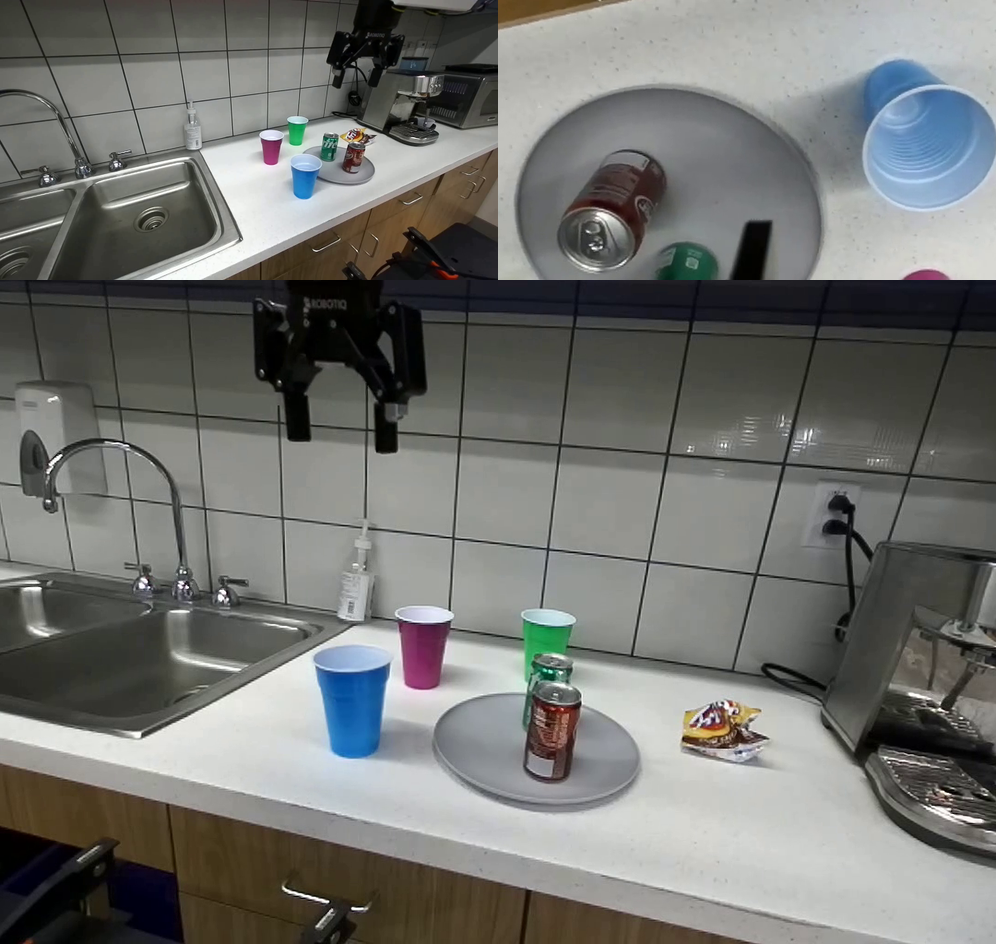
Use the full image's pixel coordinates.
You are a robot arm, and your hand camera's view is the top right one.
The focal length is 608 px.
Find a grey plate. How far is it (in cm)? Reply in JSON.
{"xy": [728, 138], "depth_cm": 51.0}
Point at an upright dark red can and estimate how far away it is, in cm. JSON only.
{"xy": [614, 204], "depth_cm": 42.7}
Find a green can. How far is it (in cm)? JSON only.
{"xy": [682, 273], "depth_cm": 51.2}
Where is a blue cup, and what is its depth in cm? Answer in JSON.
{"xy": [932, 143], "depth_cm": 47.5}
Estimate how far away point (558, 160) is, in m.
0.506
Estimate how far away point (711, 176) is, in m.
0.525
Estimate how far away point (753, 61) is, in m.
0.485
